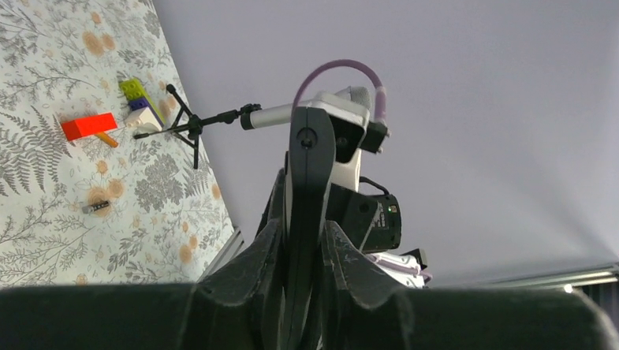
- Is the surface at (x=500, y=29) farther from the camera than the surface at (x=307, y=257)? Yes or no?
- Yes
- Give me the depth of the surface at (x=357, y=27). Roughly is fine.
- 75 centimetres
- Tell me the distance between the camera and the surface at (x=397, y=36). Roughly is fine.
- 74 centimetres
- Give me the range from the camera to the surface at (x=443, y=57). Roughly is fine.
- 74 centimetres
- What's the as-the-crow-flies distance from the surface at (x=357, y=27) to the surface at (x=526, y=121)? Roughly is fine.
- 43 centimetres
